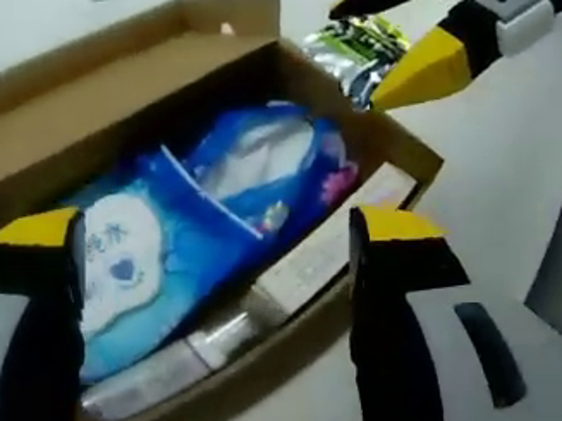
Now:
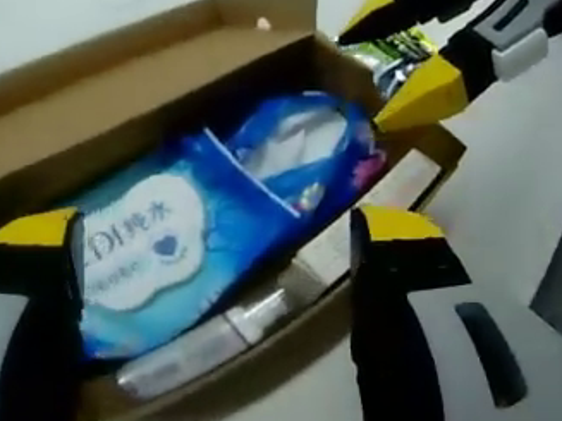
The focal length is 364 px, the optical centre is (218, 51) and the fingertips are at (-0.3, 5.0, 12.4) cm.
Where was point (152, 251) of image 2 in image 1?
[109, 274]
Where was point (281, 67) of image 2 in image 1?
[243, 77]
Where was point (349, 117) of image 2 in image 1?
[317, 128]
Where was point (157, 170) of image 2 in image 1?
[113, 191]
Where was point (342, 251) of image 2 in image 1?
[307, 275]
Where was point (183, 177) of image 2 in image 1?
[139, 197]
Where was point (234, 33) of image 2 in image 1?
[199, 39]
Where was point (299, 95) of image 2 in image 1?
[263, 106]
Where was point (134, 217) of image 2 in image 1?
[91, 239]
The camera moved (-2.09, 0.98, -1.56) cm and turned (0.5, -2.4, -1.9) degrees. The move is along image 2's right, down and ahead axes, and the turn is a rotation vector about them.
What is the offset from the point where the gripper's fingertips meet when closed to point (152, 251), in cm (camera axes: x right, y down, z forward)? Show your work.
Same point in image 1: (109, 274)
Lens distortion: too large to triangulate
Estimated depth ≈ 19.8 cm
Right of the camera ≈ -4.1 cm
Down from the camera ≈ 12.3 cm
From the fingertips = (right, down, depth) − fingertips = (-4.1, 12.3, 19.8) − (-0.3, 5.0, 12.4) = (-3.8, 7.3, 7.4) cm
Would closing now pinch that exact spot? no
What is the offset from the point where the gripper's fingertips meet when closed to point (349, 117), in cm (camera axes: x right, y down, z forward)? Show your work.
Same point in image 1: (317, 128)
Lens distortion: small
With the camera's turn undone = (317, 128) rotated by (-0.5, 2.4, 1.9) degrees = (331, 136)
Shift in y = 136 − 117 = 19 px
Pixels from centre = 136 − 51 = 85 px
Depth = (focal length × move down − pixels from centre × move ahead) / shift = (364 × 0.98 − 85 × (-1.56)) / 19 = (356.72 − (-132.6)) / 19 = 489.32 / 19 = 25.8 cm
Right of the camera ≈ 9.9 cm
Down from the camera ≈ 4.9 cm
From the fingertips = (right, down, depth) − fingertips = (9.9, 4.9, 25.8) − (-0.3, 5.0, 12.4) = (10.2, -0.1, 13.4) cm
Would closing now pinch that exact spot? no
